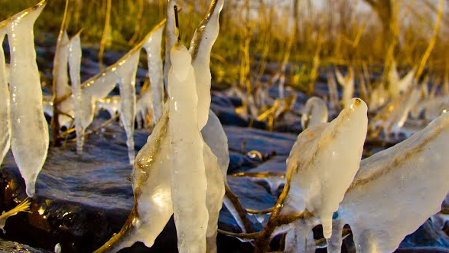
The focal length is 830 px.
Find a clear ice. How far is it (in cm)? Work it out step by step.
Position in the image: (26, 100)
Opposite edges: (23, 12), (32, 196)
Size in pixels = √((32 - 23)² + (196 - 12)²) = 184 px
Actual size ≈ 16.0 cm
Depth = focal length × actual size / size in pixels = 830 × 16.0 / 184 = 72.2 cm
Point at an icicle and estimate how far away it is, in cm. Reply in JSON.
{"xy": [187, 167], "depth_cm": 60.3}
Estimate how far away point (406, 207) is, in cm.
66.9
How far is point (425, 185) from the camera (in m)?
0.66
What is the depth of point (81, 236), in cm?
81.9
